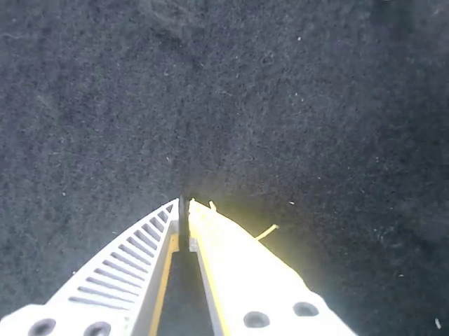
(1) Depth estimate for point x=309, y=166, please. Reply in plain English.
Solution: The depth is 12.1 cm.
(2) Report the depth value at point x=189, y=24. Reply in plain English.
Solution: About 12.6 cm from the camera.
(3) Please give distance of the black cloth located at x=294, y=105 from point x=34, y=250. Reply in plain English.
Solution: Somewhere around 11.8 cm.
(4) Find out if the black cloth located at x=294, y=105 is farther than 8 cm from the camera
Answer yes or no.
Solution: yes
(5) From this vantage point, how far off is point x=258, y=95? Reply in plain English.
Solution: Roughly 12.3 cm.
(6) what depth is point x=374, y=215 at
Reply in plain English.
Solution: Somewhere near 11.8 cm.
